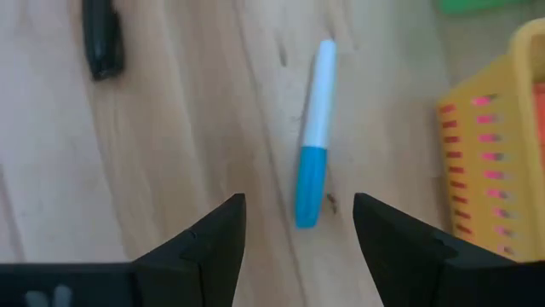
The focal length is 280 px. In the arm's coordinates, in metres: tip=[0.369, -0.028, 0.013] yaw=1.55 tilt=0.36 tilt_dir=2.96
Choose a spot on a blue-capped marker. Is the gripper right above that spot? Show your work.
Blue-capped marker: pixel (312, 163)
Spot straight below the gripper: (295, 196)
Offset right in the image ≈ 0.008 m
Offset up in the image ≈ 0.015 m
Image right, in the arm's axes = (cos(yaw), sin(yaw)) = (cos(1.55), sin(1.55)) = (0.021, 1.000)
Image up, in the arm's axes = (-sin(yaw), cos(yaw)) = (-1.000, 0.021)
Move = offset right · image right + offset up · image up = 0.008 · (0.021, 1.000) + 0.015 · (-1.000, 0.021) = (-0.015, 0.008) m
Target = tip + move = (0.369, -0.028) + (-0.015, 0.008) = (0.354, -0.020) m
Distance to move = √((-0.015)² + 0.008²) = 0.017 m
Lined up (within 0.02 m)? 0.017 < 0.02, so yes
